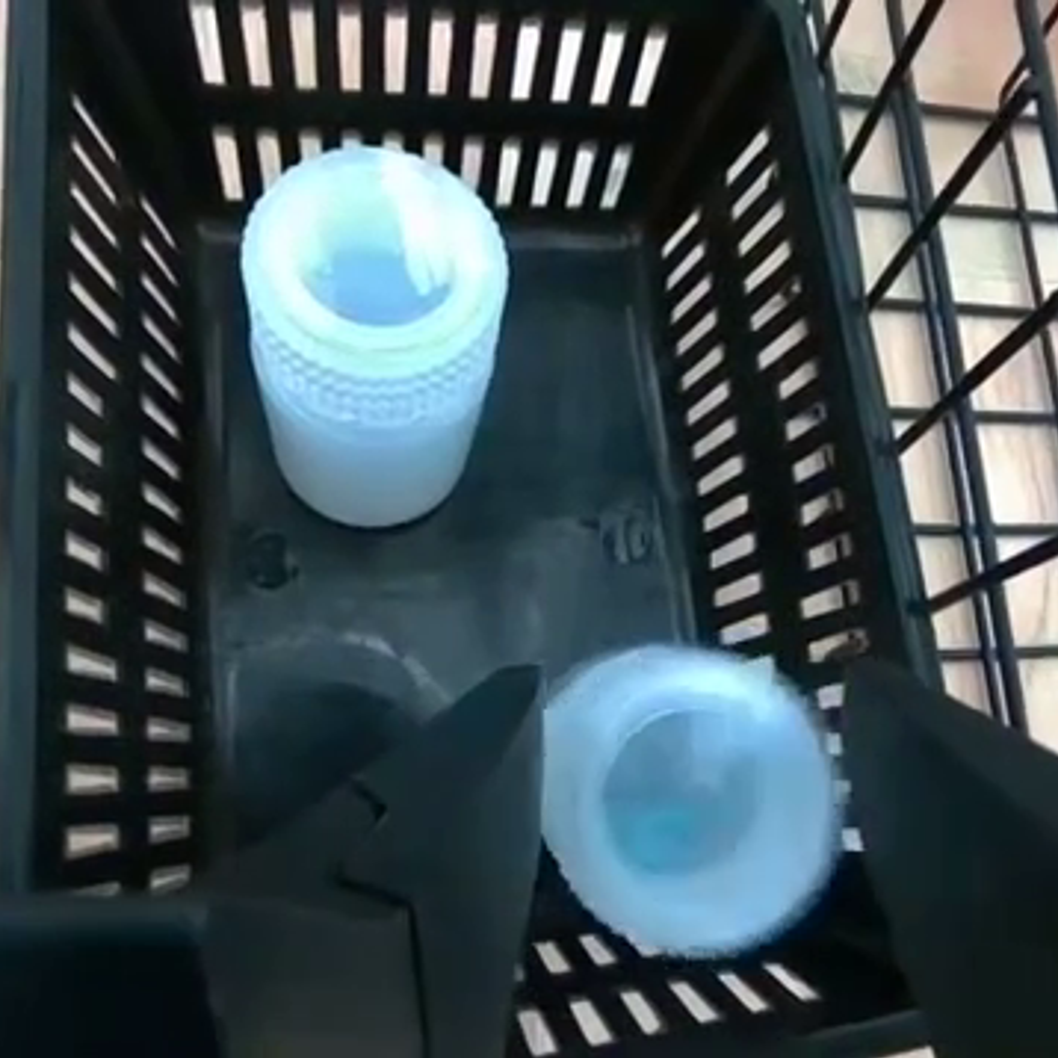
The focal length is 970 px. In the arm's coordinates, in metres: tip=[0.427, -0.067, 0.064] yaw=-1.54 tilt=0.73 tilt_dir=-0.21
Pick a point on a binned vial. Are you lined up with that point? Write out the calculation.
Binned vial: pixel (373, 335)
Where the gripper would land if lowered vertically: (691, 707)
Gap right in the image ≈ -0.039 m
Gap up in the image ≈ 0.043 m
Image right, in the arm's axes = (cos(yaw), sin(yaw)) = (cos(-1.54), sin(-1.54)) = (0.031, -1.000)
Image up, in the arm's axes = (-sin(yaw), cos(yaw)) = (1.000, 0.031)
Move = gap right · image right + gap up · image up = -0.039 · (0.031, -1.000) + 0.043 · (1.000, 0.031) = (0.042, 0.040) m
Goal = tip + move = (0.427, -0.067) + (0.042, 0.040) = (0.469, -0.027) m
Distance to move = √(0.042² + 0.040²) = 0.058 m
Lined up (within 0.02 m)? 0.058 ≥ 0.02, so no
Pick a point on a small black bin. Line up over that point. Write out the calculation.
Small black bin: pixel (122, 444)
Where the gripper would land if lowered vertically: (691, 707)
Gap right in the image ≈ -0.073 m
Gap up in the image ≈ 0.039 m
Image right, in the arm's axes = (cos(yaw), sin(yaw)) = (cos(-1.54), sin(-1.54)) = (0.031, -1.000)
Image up, in the arm's axes = (-sin(yaw), cos(yaw)) = (1.000, 0.031)
Move = gap right · image right + gap up · image up = -0.073 · (0.031, -1.000) + 0.039 · (1.000, 0.031) = (0.037, 0.074) m
Goal = tip + move = (0.427, -0.067) + (0.037, 0.074) = (0.464, 0.007) m
Distance to move = √(0.037² + 0.074²) = 0.083 m
Lined up before moving (within 0.02 m)? 0.083 ≥ 0.02, so no
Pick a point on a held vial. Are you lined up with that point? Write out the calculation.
Held vial: pixel (681, 823)
Where the gripper would land if lowered vertically: (691, 707)
Gap right in the image ≈ -0.002 m
Gap up in the image ≈ -0.012 m
Image right, in the arm's axes = (cos(yaw), sin(yaw)) = (cos(-1.54), sin(-1.54)) = (0.031, -1.000)
Image up, in the arm's axes = (-sin(yaw), cos(yaw)) = (1.000, 0.031)
Move = gap right · image right + gap up · image up = -0.002 · (0.031, -1.000) + (-0.012) · (1.000, 0.031) = (-0.012, 0.002) m
Goal = tip + move = (0.427, -0.067) + (-0.012, 0.002) = (0.415, -0.065) m
Distance to move = √((-0.012)² + 0.002²) = 0.012 m
Lined up (within 0.02 m)? 0.012 < 0.02, so yes
